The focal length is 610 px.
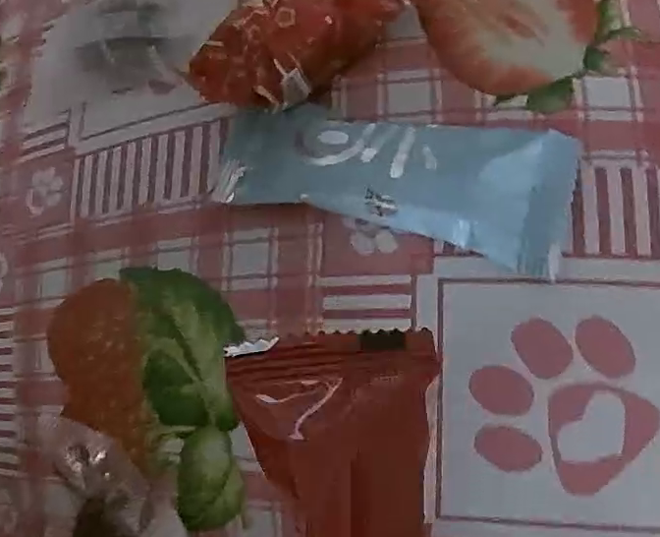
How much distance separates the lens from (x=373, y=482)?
0.093m

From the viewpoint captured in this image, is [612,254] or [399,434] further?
[612,254]

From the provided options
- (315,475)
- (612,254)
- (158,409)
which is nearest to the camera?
(315,475)

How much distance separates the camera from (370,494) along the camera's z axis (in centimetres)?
9.3

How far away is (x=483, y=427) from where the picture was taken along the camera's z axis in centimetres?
15.9

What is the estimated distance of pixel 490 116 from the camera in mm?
162

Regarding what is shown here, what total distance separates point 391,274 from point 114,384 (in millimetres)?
106

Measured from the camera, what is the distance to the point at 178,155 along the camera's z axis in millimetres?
203

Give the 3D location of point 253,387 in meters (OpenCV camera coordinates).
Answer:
(-0.012, 0.019, 0.097)

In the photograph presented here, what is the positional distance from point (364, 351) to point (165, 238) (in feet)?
0.403

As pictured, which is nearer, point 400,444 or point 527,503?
point 400,444

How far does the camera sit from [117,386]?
0.665 ft

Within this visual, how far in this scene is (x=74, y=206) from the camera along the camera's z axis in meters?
0.221

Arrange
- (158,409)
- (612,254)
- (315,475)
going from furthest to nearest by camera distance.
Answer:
(158,409), (612,254), (315,475)

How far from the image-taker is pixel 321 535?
92 millimetres

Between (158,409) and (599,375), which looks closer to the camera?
(599,375)

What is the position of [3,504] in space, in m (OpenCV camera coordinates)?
(-0.146, 0.094, 0.225)

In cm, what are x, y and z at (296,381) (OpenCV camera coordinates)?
(-0.5, 1.8, 9.7)

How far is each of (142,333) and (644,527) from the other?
169mm

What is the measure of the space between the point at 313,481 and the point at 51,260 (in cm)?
17.4

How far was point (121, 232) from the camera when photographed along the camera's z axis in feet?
0.687
